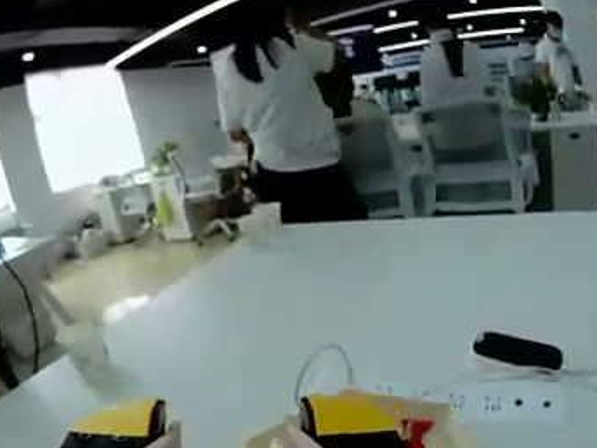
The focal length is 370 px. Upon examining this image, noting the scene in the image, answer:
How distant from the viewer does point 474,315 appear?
1.535ft

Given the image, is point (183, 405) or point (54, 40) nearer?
point (183, 405)

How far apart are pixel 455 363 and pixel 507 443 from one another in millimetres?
136

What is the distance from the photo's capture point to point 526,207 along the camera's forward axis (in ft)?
4.795

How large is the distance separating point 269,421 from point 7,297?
200.7cm

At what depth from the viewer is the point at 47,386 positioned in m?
0.444

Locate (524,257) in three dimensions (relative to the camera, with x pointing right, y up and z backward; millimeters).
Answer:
(414, -58, -574)

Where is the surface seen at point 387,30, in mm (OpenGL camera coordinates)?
(1549, 3069, -5233)

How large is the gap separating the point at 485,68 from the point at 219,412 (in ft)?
6.596

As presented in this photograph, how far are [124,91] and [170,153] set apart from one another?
2.103 metres

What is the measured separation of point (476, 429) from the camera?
28.7cm

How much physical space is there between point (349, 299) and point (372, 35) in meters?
2.375

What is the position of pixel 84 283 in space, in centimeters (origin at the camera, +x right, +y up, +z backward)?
(-203.3, -58.3, -306.3)

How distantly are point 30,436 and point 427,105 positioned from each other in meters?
1.694

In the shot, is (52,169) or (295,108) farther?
(52,169)

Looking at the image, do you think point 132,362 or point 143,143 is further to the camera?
point 143,143

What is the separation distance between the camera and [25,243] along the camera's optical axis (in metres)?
1.856

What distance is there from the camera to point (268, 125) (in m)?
1.335

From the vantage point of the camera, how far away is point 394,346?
0.450 m

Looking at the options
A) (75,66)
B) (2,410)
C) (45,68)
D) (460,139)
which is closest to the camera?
(2,410)

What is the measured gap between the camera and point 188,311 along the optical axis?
647 mm

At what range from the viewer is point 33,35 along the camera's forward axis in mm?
2811

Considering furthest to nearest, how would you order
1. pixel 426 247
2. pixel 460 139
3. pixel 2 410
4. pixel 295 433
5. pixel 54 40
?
1. pixel 54 40
2. pixel 460 139
3. pixel 426 247
4. pixel 2 410
5. pixel 295 433
